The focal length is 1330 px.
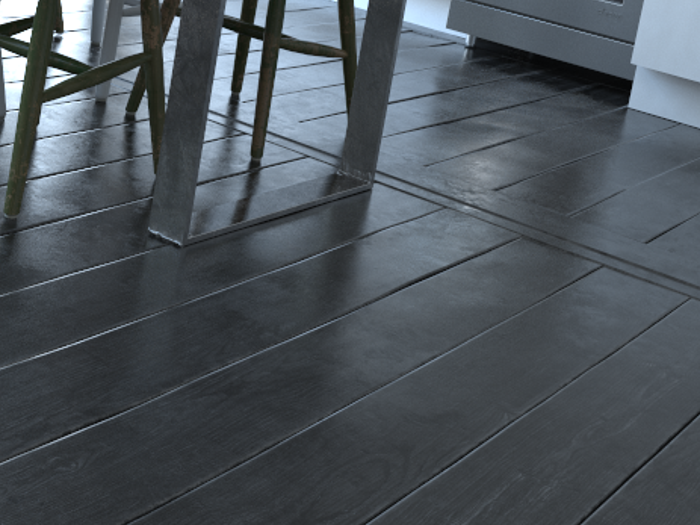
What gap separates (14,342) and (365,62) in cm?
112

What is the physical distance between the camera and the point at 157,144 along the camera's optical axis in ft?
8.40

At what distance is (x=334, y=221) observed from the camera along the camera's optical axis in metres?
2.55

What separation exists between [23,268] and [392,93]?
67.9 inches

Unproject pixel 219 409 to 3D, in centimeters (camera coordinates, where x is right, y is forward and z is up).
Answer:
(-17, 178, -19)

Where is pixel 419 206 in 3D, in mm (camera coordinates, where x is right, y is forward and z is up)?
(140, 2730, 114)

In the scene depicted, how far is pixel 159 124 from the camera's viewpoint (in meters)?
2.54

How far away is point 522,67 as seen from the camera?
4.27 metres

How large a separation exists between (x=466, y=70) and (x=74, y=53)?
4.18 ft

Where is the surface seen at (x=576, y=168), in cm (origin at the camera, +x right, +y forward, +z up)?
(54, 322, 22)

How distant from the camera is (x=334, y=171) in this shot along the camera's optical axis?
2847 millimetres

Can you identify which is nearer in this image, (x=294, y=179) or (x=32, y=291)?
(x=32, y=291)

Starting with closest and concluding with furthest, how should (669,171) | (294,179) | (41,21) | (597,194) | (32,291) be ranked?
(32,291)
(41,21)
(294,179)
(597,194)
(669,171)

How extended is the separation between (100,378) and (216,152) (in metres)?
1.10

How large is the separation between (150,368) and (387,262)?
2.15ft

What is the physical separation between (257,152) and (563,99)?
1.42m

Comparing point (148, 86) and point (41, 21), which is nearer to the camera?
point (41, 21)

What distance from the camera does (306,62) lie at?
3.79 metres

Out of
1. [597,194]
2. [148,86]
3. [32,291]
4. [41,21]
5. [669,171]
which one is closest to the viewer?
[32,291]

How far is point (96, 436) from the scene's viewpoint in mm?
1661

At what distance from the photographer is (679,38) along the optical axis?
12.4 ft

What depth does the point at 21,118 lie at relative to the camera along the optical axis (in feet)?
7.34

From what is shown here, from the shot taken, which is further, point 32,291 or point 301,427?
point 32,291
